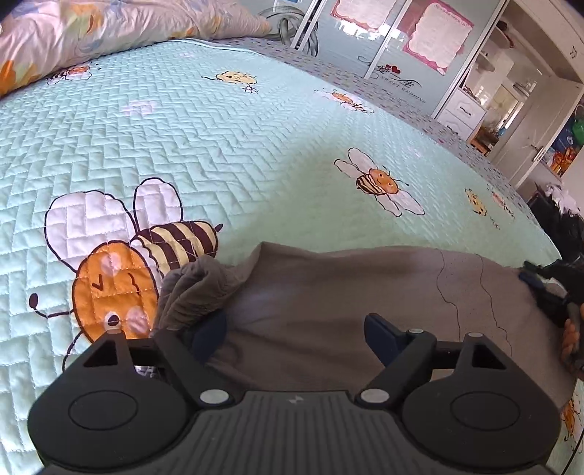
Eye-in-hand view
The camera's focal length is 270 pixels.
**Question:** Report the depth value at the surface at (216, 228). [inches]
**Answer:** 7.5

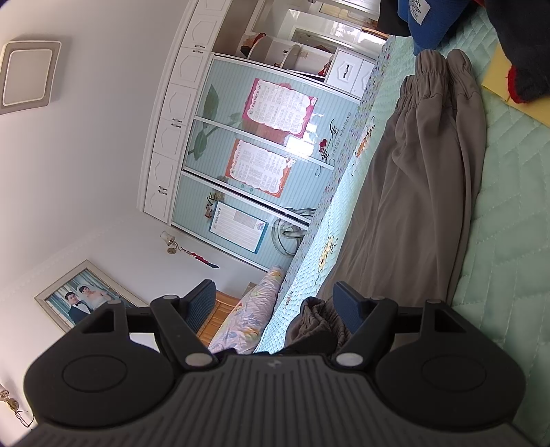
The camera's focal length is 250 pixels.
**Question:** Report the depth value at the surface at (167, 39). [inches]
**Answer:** 79.2

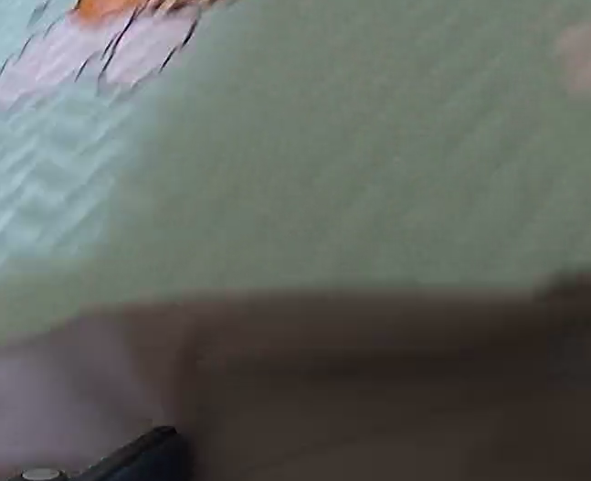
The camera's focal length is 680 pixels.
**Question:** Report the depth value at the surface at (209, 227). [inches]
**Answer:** 7.7

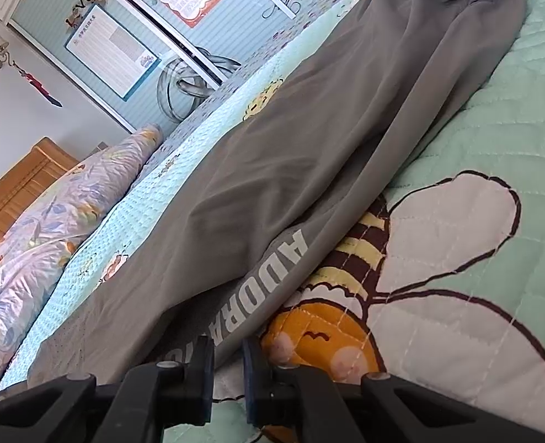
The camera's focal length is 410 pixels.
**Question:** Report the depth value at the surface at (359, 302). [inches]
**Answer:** 5.3

